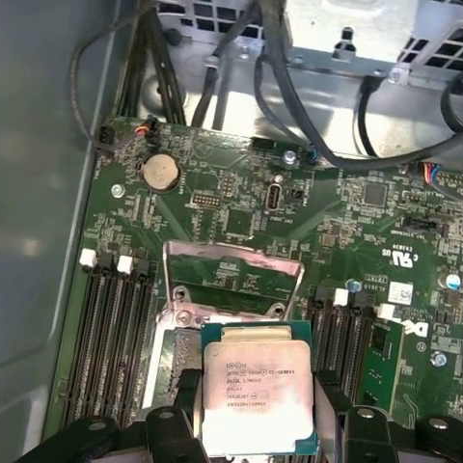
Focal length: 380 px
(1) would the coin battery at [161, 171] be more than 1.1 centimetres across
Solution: yes
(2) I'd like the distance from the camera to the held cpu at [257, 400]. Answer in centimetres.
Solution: Somewhere near 14.9 centimetres.
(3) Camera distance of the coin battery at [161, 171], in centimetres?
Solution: I'd estimate 21.5 centimetres.
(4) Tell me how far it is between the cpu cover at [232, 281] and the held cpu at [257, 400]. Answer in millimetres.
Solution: approx 78 millimetres
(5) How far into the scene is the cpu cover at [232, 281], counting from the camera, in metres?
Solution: It's about 0.216 metres away.
